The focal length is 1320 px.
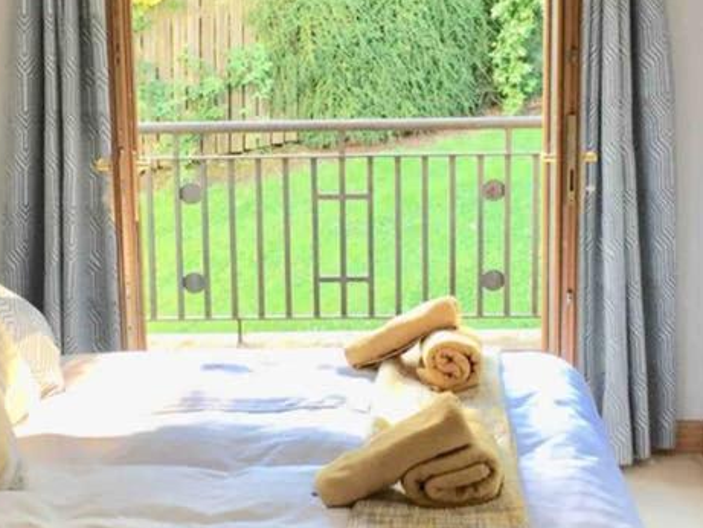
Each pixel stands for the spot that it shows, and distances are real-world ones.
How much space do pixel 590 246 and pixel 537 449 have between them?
175 centimetres

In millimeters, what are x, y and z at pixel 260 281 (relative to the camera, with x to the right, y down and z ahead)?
(-408, 78, 5877)

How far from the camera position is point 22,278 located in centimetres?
451

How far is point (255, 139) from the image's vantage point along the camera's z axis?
5.89 m

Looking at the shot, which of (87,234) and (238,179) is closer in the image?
(87,234)

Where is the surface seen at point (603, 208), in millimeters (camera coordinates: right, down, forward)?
(843, -187, 4456)

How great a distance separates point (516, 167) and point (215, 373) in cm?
269

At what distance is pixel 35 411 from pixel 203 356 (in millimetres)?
592

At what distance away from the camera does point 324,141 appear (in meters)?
6.03

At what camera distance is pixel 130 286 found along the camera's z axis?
459 cm

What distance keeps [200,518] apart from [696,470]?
2.51 meters

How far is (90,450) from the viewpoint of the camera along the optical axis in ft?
9.92

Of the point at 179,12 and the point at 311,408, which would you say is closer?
the point at 311,408

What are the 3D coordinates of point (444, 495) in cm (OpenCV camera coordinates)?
(17, 43, 249)

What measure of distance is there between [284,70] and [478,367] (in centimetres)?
394

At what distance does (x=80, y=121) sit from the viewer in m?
4.42

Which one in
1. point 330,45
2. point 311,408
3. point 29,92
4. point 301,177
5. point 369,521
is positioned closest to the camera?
point 369,521

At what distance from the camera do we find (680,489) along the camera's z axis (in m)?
4.40

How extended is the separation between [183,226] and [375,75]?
167 cm

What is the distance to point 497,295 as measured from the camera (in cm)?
590

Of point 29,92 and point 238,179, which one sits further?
point 238,179

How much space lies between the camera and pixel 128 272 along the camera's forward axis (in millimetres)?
4574

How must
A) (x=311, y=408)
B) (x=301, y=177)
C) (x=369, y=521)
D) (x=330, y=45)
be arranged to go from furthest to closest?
(x=330, y=45), (x=301, y=177), (x=311, y=408), (x=369, y=521)
